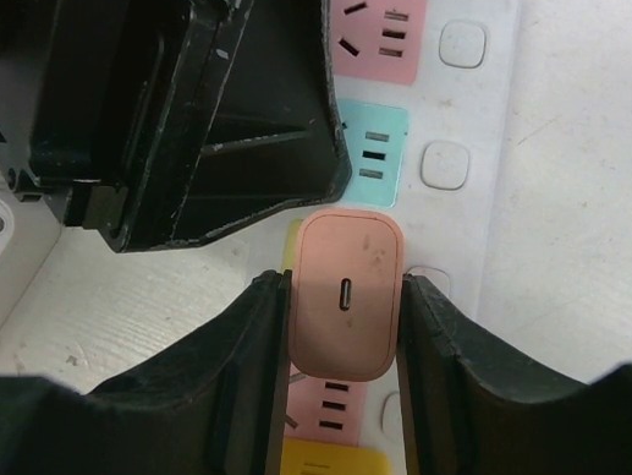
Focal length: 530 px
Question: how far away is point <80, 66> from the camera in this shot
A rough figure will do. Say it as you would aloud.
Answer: Eight centimetres

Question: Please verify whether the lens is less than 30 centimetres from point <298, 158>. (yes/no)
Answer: Yes

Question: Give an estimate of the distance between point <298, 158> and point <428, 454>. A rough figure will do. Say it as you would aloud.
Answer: Eight centimetres

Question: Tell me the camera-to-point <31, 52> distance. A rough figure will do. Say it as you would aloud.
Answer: Nine centimetres

